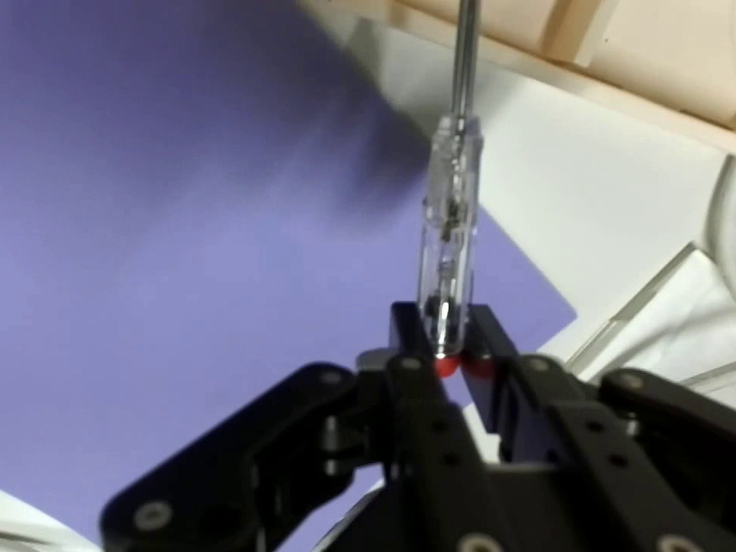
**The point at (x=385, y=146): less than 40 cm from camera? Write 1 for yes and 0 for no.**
1

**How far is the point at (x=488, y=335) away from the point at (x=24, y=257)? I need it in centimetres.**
18.6 cm

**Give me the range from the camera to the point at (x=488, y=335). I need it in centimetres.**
14.7 cm

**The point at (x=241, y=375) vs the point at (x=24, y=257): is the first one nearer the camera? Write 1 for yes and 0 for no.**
0

